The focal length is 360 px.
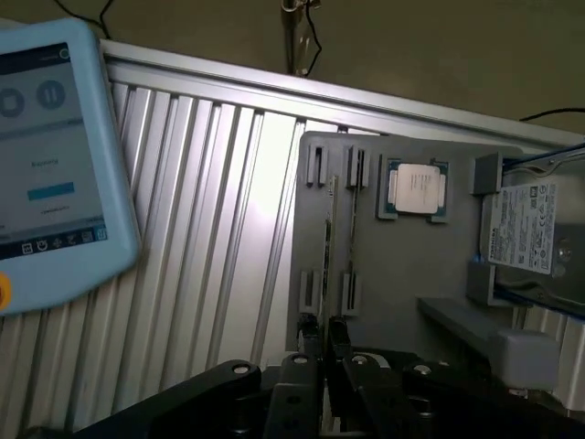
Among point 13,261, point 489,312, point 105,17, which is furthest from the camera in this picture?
point 105,17

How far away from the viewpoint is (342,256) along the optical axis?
31.9 cm

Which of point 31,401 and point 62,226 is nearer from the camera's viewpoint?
point 62,226

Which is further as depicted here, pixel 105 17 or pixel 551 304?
pixel 105 17

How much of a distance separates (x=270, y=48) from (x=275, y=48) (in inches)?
0.72

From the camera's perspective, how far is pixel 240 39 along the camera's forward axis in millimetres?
1172

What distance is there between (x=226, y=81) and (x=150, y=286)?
20.1 cm

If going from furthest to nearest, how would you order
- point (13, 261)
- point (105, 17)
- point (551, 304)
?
point (105, 17), point (13, 261), point (551, 304)

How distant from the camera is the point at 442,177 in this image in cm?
31.1

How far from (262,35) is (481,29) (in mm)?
728

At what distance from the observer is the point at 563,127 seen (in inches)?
46.68

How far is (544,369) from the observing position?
186 mm

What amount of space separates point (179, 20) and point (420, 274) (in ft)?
3.95

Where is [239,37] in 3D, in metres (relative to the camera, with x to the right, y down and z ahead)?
(-0.170, -0.608, 1.172)

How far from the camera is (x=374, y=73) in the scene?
117.3cm

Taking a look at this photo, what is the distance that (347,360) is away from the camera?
11.1cm

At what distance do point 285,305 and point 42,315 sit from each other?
22.3 cm

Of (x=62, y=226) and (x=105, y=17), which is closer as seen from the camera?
(x=62, y=226)

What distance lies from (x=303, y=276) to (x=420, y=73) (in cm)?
110.3

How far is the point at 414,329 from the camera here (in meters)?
0.32

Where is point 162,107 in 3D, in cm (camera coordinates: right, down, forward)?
(-11.8, -10.6, 32.6)

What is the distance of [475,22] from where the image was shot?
1.19 meters

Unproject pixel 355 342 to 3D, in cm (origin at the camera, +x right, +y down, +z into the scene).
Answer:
(5.6, 10.6, 31.9)
